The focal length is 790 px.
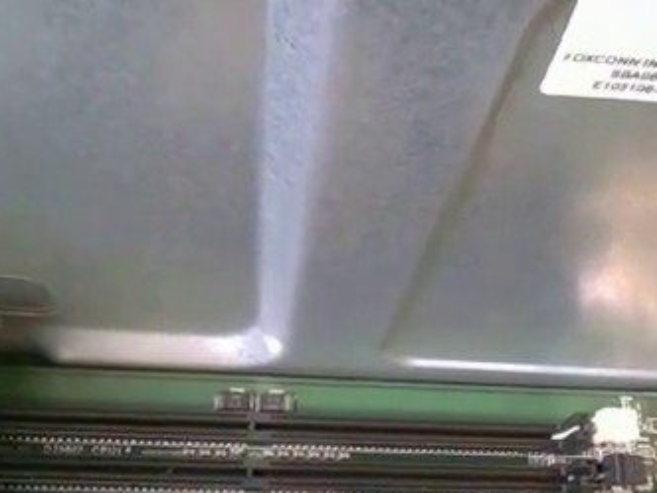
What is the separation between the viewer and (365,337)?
0.529 ft

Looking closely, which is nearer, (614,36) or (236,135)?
(614,36)

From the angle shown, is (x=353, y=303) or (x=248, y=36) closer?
(x=248, y=36)

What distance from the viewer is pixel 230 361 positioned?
17.6cm

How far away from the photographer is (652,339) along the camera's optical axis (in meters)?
0.161

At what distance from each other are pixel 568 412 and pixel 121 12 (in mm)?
135

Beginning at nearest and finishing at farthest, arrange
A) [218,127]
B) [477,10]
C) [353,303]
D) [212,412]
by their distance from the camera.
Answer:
[477,10] < [218,127] < [353,303] < [212,412]

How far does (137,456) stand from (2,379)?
3.4 cm

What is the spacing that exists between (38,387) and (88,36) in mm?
103

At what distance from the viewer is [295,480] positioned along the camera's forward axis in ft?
0.546

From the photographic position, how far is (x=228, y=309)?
0.159 m

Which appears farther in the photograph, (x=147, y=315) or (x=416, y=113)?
(x=147, y=315)

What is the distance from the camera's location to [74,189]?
121mm

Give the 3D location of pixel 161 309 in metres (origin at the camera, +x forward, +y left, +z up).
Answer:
(0.160, 0.033, -0.013)

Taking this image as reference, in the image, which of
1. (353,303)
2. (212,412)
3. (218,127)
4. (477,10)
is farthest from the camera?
(212,412)

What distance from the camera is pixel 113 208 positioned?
0.414 feet

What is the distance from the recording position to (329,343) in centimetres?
16.4

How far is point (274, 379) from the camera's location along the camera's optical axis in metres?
0.177

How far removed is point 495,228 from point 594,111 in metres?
0.030

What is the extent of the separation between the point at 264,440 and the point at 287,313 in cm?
3.5

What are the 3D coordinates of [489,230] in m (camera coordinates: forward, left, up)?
(0.122, -0.025, 0.002)

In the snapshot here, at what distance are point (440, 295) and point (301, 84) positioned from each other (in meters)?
0.060

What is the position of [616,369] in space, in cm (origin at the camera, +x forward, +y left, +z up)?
(17.7, -6.8, -2.9)
